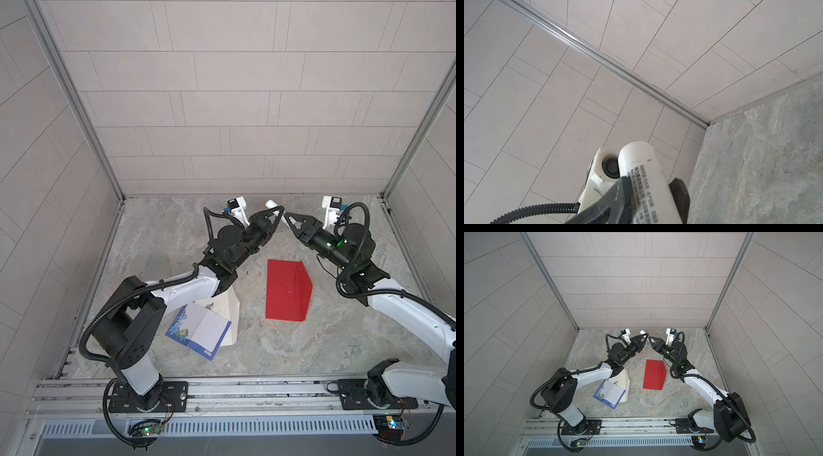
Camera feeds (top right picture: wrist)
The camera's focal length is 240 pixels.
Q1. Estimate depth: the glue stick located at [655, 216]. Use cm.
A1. Looks like 9.9 cm.

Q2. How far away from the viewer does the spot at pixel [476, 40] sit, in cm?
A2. I'd say 76.1 cm.

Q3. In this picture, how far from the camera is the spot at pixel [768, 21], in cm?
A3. 46.4 cm from the camera.

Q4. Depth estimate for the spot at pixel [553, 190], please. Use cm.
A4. Close to 72.5 cm.

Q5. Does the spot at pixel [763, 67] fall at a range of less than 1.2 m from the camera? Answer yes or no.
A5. Yes.

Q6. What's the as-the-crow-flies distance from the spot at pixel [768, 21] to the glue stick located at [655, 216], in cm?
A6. Estimated: 48.9 cm.

